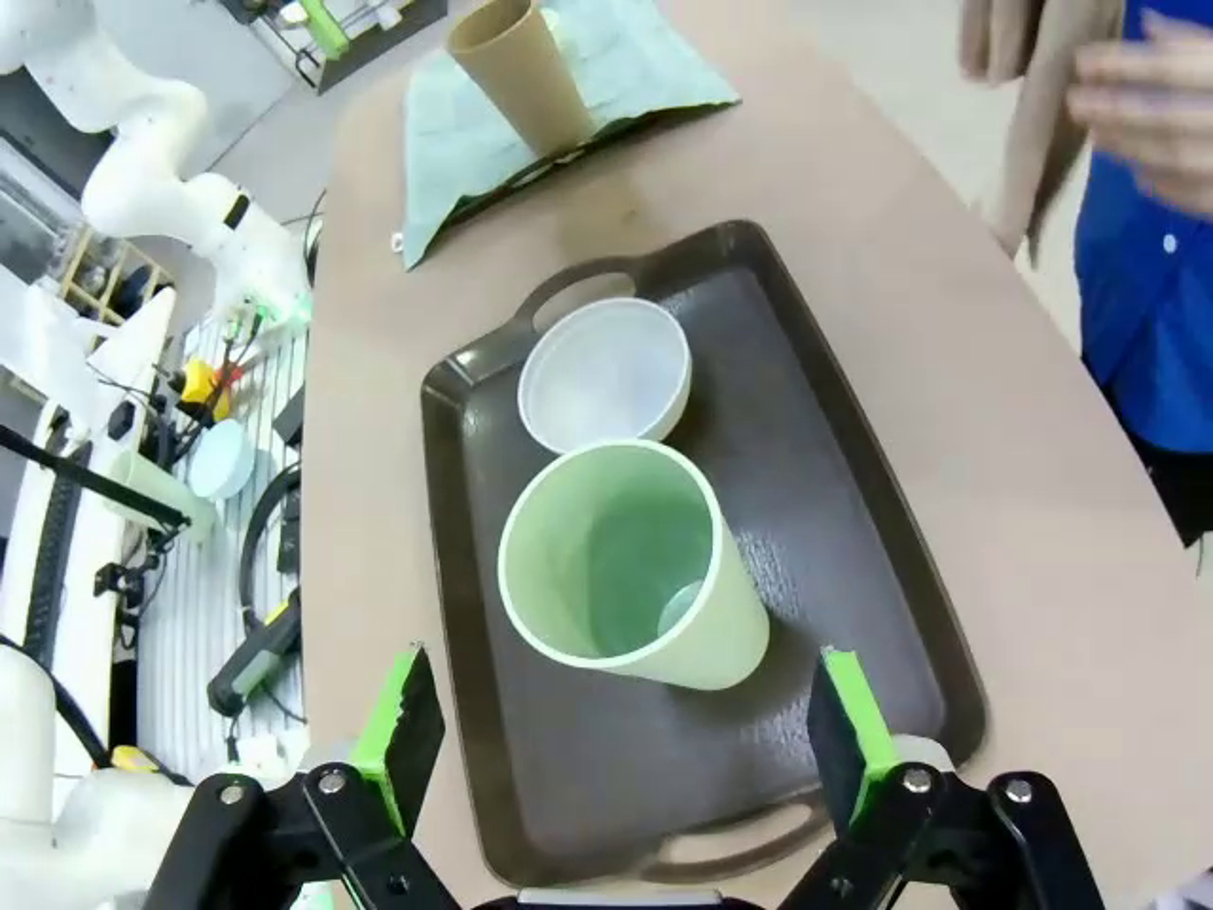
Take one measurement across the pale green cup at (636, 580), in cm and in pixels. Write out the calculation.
Physical span ≈ 8.4 cm
Endpoints: (619, 673), (661, 444)
Span in pixels = √((661 - 619)² + (673 - 444)²) = 233 px
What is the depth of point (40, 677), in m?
0.371
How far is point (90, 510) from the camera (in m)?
0.922
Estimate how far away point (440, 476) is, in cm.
48.8
